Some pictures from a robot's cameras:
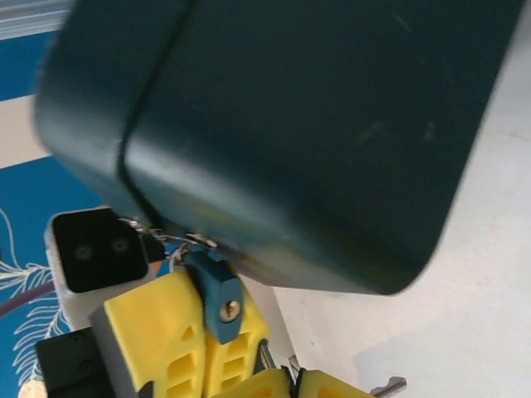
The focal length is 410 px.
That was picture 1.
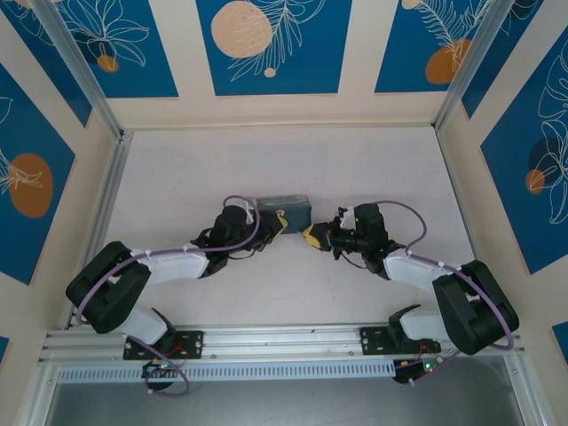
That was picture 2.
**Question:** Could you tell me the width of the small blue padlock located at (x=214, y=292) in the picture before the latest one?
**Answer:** 1.4 centimeters

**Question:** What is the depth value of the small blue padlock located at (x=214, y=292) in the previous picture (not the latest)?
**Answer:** 13.1 centimeters

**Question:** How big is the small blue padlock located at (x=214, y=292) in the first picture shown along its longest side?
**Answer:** 3.2 centimeters

